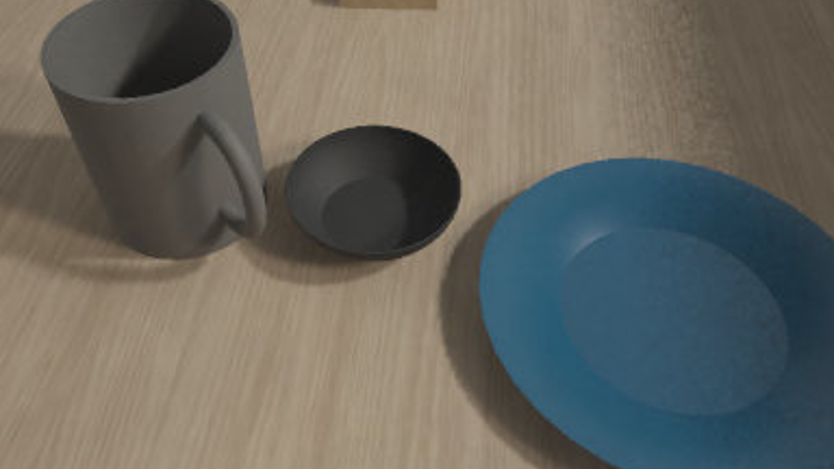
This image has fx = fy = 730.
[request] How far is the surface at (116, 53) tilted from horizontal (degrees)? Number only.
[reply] 90
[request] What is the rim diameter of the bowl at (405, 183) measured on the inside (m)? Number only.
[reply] 0.092
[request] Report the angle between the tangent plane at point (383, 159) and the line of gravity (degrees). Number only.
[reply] 43
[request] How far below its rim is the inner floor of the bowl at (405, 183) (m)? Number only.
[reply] 0.025
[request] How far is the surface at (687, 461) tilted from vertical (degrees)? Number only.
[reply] 73
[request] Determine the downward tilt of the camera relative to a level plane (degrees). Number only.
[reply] 50
